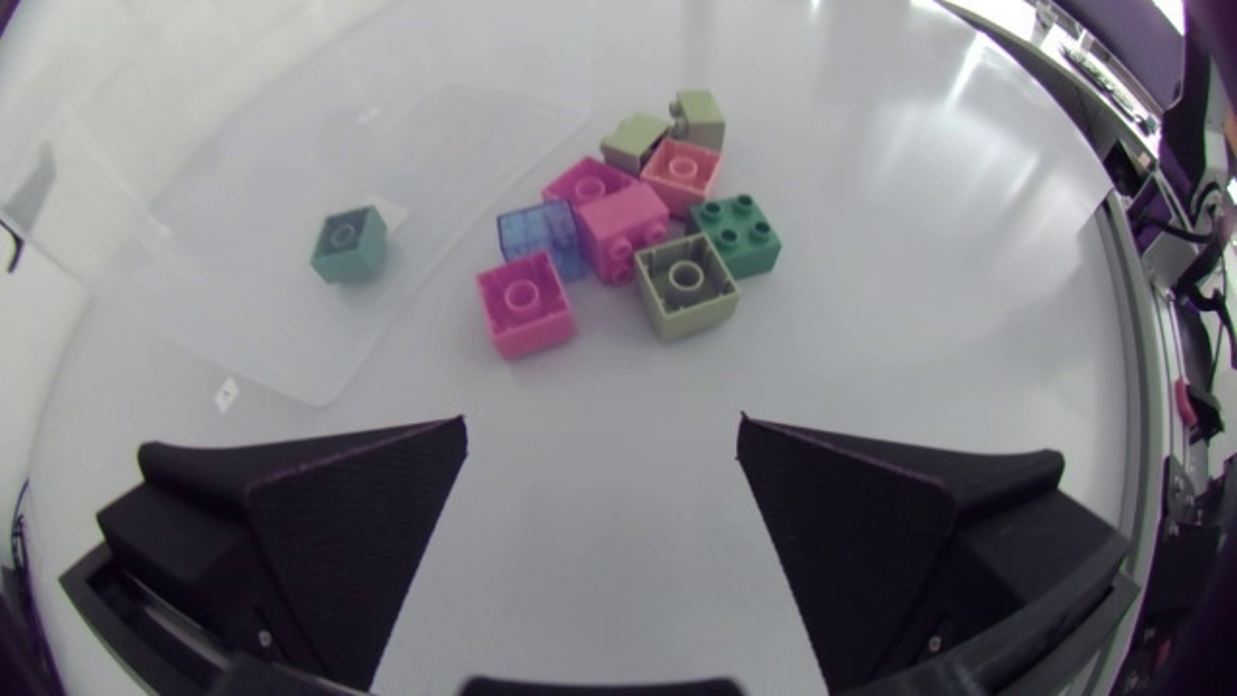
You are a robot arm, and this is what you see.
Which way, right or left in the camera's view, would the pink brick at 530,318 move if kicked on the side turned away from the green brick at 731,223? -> right
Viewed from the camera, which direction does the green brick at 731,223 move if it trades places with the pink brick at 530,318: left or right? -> left
